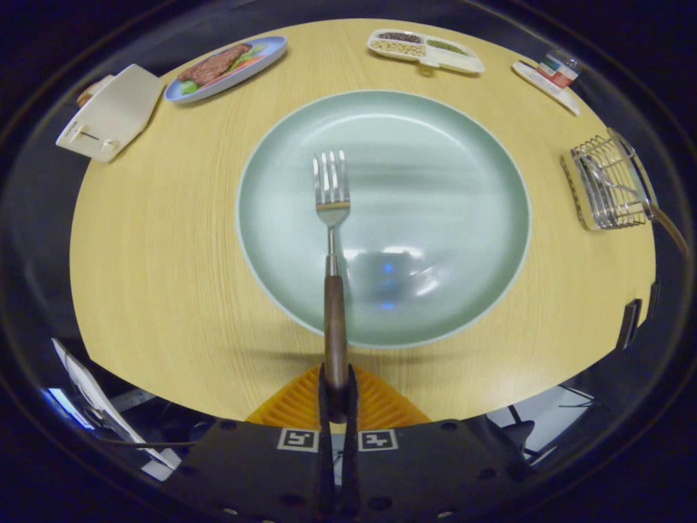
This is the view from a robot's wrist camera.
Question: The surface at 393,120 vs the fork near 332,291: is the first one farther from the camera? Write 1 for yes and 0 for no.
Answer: 1

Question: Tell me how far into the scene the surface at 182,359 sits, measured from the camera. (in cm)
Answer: It's roughly 16.5 centimetres from the lens.

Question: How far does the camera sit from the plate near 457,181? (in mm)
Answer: Maybe 153 millimetres.

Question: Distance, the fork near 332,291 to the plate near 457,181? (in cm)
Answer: Close to 12.9 centimetres.

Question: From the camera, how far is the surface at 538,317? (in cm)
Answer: Maybe 14.3 centimetres.

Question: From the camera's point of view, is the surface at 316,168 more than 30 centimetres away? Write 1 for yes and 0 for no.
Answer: 0

